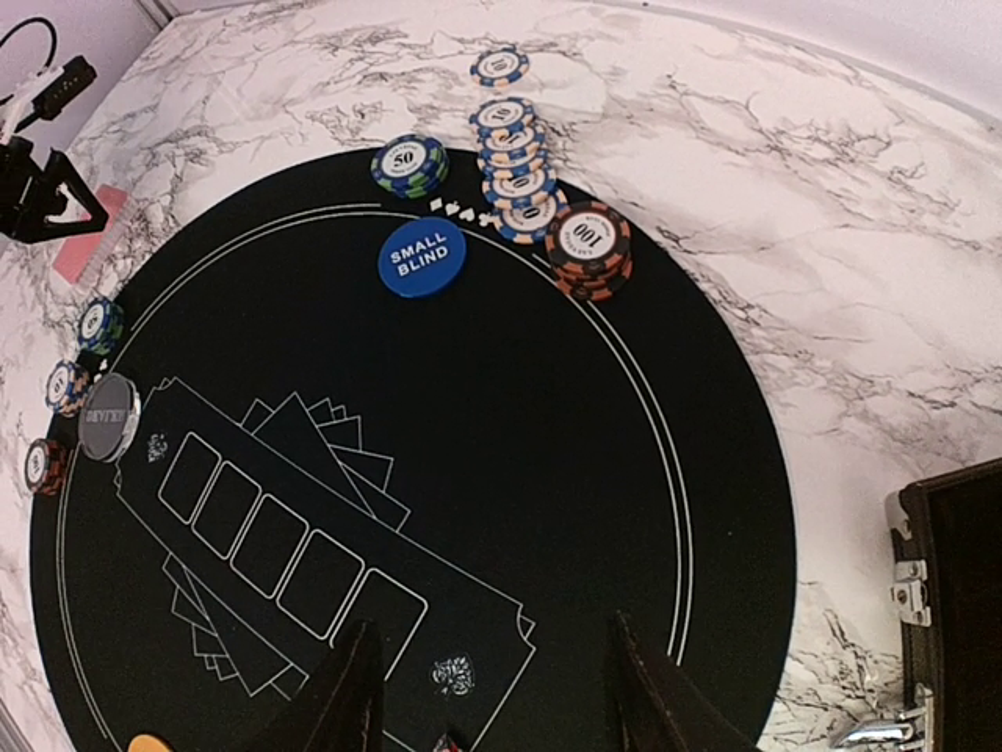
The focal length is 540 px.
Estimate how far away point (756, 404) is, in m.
0.22
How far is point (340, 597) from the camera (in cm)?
23.1
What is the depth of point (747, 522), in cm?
20.3
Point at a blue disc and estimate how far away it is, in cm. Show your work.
Position in the image: (423, 257)
Edges: (390, 289), (454, 224)
Apparent size = sqrt((454 - 390)^2 + (289 - 224)^2) = 91 px
True size: about 4.8 cm
Distance = focal length * true size / apparent size = 540 * 4.8 / 91 = 28.5 cm
